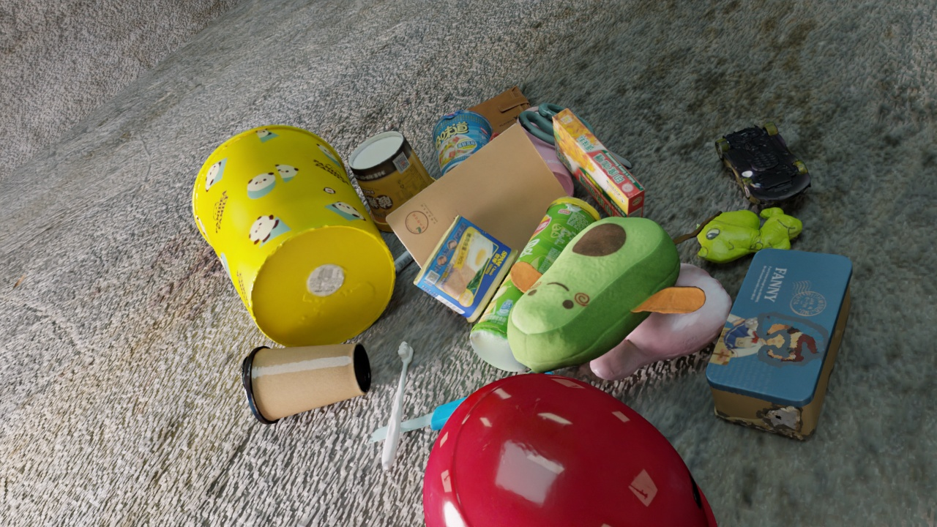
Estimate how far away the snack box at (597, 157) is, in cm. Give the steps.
Opposite edges: (553, 117), (641, 216)
True size parallel to the image plane: about 16.2 cm
Size in the image = sqrt((641 - 553)^2 + (216 - 117)^2) = 132 px
Focal length: about 670 px
Distance = focal length * true size / size in the image = 670 * 16.2 / 132 = 82.2 cm
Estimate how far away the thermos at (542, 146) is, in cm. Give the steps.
Opposite edges: (521, 111), (574, 195)
True size parallel to the image plane: about 14.1 cm
Size in the image = sqrt((574 - 521)^2 + (195 - 111)^2) = 99 px
Distance = focal length * true size / size in the image = 670 * 14.1 / 99 = 95.4 cm
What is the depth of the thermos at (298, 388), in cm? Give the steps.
Opposite edges: (245, 391), (366, 354)
True size parallel to the image plane: about 14.9 cm
Size in the image = sqrt((366 - 245)^2 + (391 - 354)^2) = 127 px
Distance = focal length * true size / size in the image = 670 * 14.9 / 127 = 78.6 cm
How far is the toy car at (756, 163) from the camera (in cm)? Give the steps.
Opposite edges: (740, 129), (787, 199)
True size parallel to the image plane: about 9.8 cm
Size in the image = sqrt((787 - 740)^2 + (199 - 129)^2) = 84 px
Distance = focal length * true size / size in the image = 670 * 9.8 / 84 = 78.2 cm
